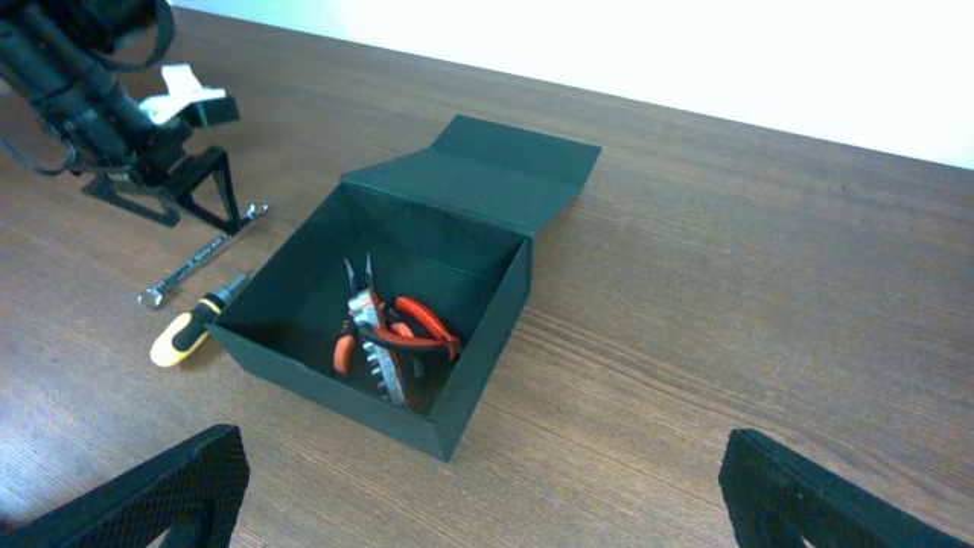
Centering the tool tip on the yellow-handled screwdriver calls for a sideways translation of 0.268 m left.
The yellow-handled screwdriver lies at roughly 0.438 m from the camera.
